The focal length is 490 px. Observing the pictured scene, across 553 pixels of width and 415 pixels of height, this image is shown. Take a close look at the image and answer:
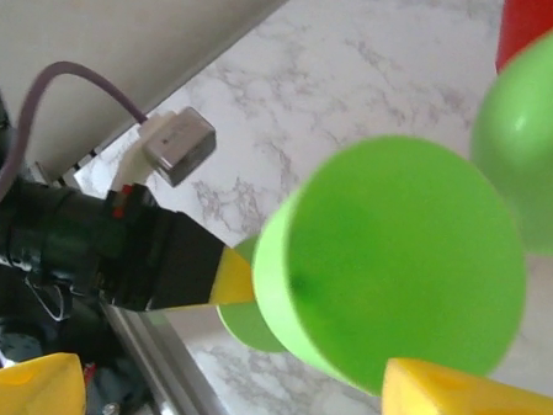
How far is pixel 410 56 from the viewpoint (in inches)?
22.27

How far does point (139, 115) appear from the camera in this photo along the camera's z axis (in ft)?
1.078

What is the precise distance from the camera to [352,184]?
0.162 metres

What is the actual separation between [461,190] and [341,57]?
1.536ft

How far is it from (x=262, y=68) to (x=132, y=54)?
0.197 meters

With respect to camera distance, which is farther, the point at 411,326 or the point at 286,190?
the point at 286,190

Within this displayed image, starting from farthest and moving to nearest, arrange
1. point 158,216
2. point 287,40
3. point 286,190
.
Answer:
1. point 287,40
2. point 286,190
3. point 158,216

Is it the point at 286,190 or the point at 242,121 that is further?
the point at 242,121

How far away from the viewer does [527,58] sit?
0.215 meters

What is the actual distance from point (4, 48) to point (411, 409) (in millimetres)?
639

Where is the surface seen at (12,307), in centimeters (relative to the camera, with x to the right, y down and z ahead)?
(-20.5, 7.8, 36.1)

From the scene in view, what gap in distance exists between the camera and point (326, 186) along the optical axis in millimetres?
158

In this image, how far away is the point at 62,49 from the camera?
607 millimetres

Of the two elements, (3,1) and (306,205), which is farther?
(3,1)

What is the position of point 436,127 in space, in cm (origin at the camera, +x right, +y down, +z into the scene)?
(16.0, -8.1, 50.1)

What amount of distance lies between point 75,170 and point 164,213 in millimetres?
451

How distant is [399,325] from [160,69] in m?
0.647

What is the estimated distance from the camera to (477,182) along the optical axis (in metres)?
0.168

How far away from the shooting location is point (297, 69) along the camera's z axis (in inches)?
24.10

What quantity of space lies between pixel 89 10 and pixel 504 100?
0.550m

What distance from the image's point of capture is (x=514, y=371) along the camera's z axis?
14.46 inches

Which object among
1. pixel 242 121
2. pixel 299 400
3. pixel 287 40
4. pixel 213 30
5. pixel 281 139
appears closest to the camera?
pixel 299 400

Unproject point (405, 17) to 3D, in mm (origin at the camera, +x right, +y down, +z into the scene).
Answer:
(157, -233, 602)
